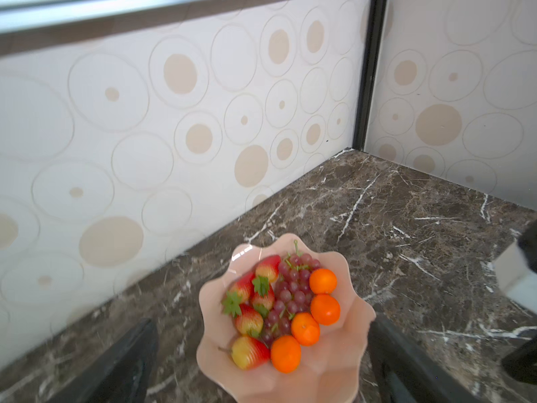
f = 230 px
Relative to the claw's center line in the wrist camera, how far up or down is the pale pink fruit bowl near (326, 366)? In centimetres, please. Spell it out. down: twenty-three centimetres
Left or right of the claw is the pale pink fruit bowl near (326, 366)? right
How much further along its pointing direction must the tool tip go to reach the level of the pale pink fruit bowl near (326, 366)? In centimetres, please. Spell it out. eleven centimetres
